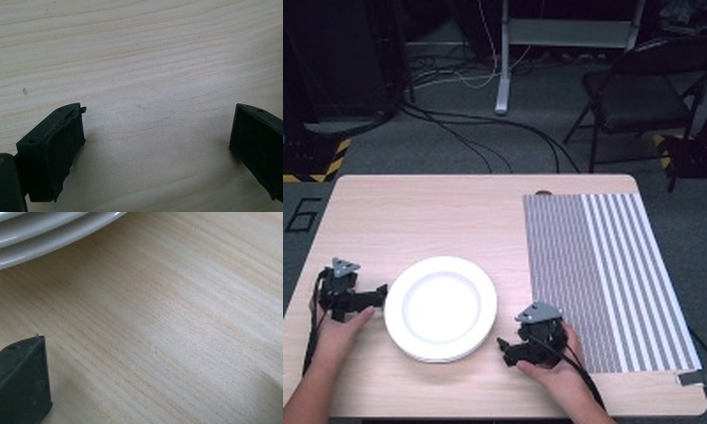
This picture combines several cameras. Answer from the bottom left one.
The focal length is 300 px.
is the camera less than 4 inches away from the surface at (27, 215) Yes.
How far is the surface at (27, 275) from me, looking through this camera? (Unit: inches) 5.1
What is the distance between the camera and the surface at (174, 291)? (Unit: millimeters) 123
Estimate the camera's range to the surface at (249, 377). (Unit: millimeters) 103
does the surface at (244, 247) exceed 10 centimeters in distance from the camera Yes.
